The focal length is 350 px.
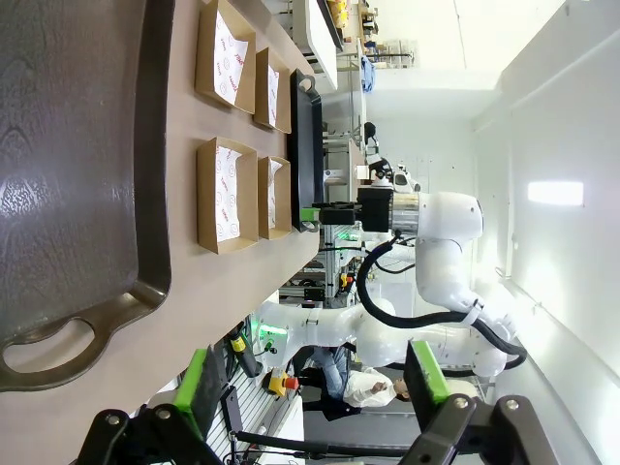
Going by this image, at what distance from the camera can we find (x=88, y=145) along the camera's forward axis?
0.24m

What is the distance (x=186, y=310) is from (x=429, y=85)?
444.4cm

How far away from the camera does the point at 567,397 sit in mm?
2056

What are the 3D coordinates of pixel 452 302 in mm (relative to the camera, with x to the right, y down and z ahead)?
(262, 120, 599)

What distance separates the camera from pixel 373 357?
2.949ft

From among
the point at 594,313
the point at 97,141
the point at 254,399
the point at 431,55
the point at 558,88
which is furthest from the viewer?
the point at 431,55

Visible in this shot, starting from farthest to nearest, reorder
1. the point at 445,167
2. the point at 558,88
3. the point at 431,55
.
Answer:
the point at 445,167, the point at 431,55, the point at 558,88

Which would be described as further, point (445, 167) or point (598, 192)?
point (445, 167)

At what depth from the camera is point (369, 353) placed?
35.44 inches

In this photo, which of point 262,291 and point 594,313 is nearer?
point 262,291

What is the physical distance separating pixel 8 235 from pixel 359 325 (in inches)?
35.45

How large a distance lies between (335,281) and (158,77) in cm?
244.3

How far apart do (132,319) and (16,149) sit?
16.4 centimetres

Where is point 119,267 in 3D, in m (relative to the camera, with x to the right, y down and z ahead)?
(-0.169, 0.027, 0.280)

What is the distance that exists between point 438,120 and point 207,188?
4888mm

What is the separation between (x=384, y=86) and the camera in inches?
164.29

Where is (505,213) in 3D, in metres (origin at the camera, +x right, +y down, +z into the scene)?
(2.339, -0.283, 3.754)

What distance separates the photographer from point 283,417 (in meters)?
1.10

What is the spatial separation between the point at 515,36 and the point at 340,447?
493.3 cm

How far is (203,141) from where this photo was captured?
0.42 meters

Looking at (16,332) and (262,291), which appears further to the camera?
(262,291)

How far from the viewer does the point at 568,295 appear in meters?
2.33

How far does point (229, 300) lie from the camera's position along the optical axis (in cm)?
50.4
